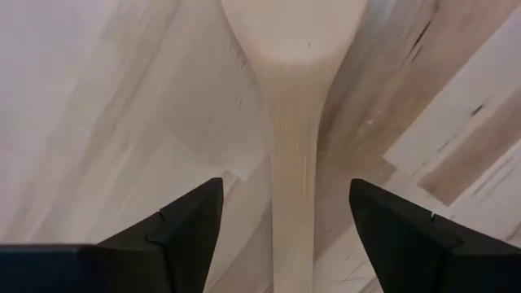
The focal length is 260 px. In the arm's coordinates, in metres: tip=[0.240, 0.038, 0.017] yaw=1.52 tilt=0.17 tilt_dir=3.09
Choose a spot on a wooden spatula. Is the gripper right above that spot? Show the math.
Wooden spatula: pixel (294, 32)
Going straight down, the gripper lands at: (284, 184)
Error right in the image ≈ 0.003 m
Error up in the image ≈ 0.064 m
Image right, in the arm's axes = (cos(yaw), sin(yaw)) = (cos(1.52), sin(1.52)) = (0.051, 0.999)
Image up, in the arm's axes = (-sin(yaw), cos(yaw)) = (-0.999, 0.051)
Move = error right * image right + error up * image up = 0.003 * (0.051, 0.999) + 0.064 * (-0.999, 0.051) = (-0.064, 0.006) m
Target = tip + move = (0.240, 0.038) + (-0.064, 0.006) = (0.176, 0.044) m
Distance to move = sqrt((-0.064)^2 + 0.006^2) = 0.064 m
Lined up (within 0.02 m)? 0.064 >= 0.02, so no
